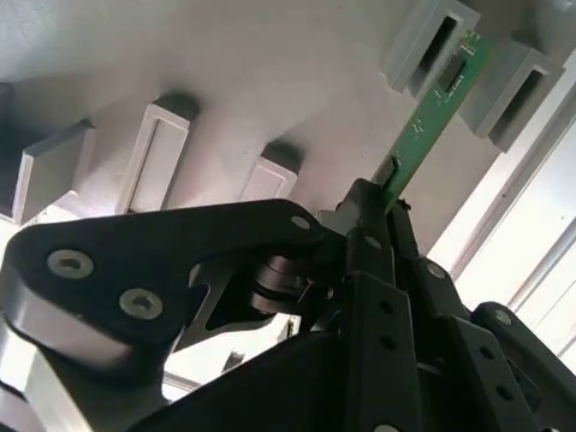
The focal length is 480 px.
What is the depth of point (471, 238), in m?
0.230
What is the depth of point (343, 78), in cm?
19.0
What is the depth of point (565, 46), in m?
0.182
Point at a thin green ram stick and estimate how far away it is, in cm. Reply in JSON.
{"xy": [434, 112], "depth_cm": 15.4}
